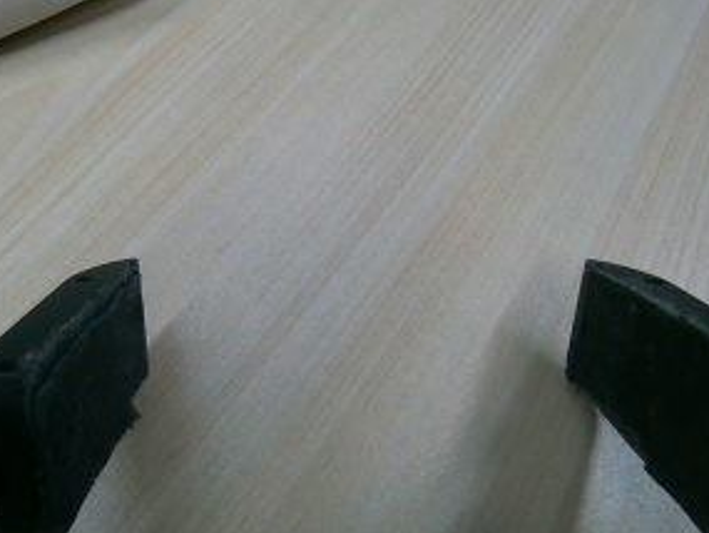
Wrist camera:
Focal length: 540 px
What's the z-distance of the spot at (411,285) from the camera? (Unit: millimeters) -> 116
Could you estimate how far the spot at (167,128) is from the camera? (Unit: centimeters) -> 13.0
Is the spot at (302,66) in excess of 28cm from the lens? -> No.
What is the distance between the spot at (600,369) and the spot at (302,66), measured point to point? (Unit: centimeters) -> 10.2
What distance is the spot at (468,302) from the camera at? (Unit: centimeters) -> 11.6
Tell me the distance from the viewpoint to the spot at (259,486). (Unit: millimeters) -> 97
